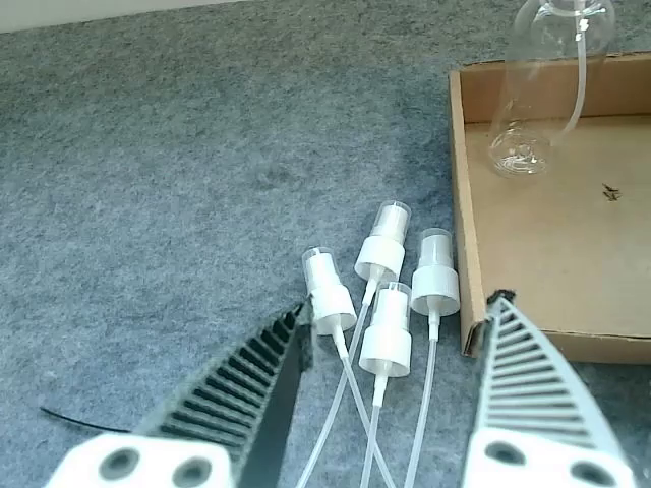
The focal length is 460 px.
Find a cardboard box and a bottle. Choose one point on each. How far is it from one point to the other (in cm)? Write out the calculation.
Cardboard box: pixel (545, 238), depth: about 23.7 cm
Bottle: pixel (536, 112), depth: about 23.8 cm
Offset across the image: about 6.5 cm
Depth offset = 23.8 - 23.7 = 0.1 cm
Distance = sqrt(offset across the image^2 + depth offset^2) = sqrt(6.5^2 + 0.1^2) = 6.5 cm
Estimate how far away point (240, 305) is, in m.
0.246
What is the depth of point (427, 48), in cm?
33.0
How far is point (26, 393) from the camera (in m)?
0.239
